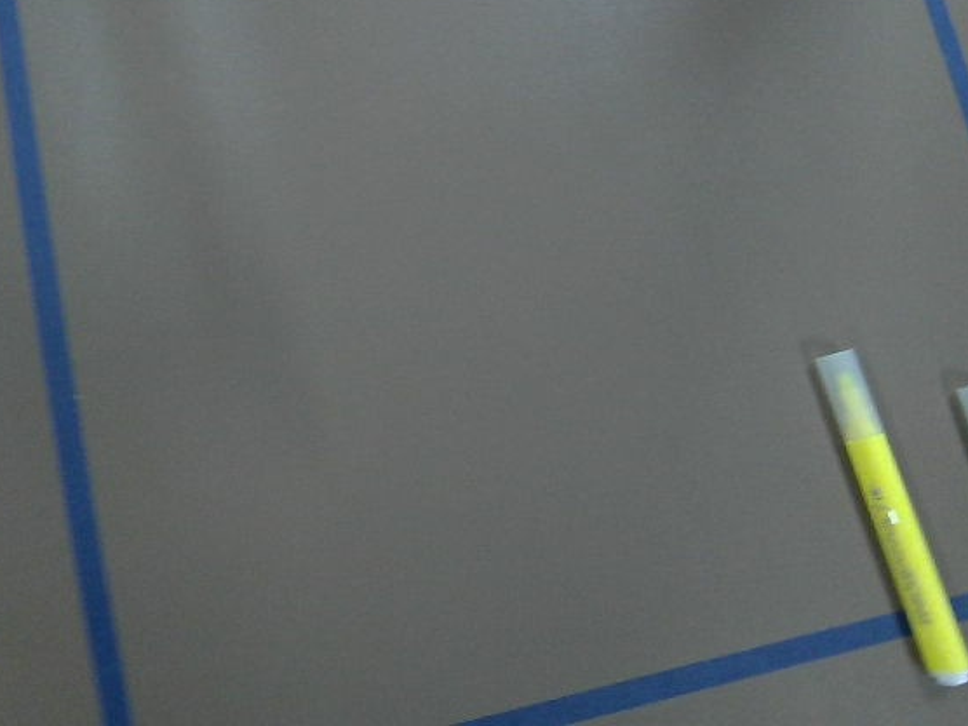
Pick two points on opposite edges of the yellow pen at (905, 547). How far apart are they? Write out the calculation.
Real size ≈ 13.9 cm
Opposite edges: (835, 354), (955, 684)
Size in the image = √((955 - 835)² + (684 - 354)²) = 351 px
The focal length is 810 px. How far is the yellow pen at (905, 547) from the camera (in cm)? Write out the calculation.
Depth = focal length · real size / size in the image = 810 · 13.9 / 351 = 32.1 cm
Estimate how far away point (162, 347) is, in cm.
31.8
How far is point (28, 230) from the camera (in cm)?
32.1
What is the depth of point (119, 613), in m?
0.301
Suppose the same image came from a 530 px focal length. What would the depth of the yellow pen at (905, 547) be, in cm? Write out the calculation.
Depth = focal length · real size / size in the image = 530 · 13.9 / 351 = 21.0 cm
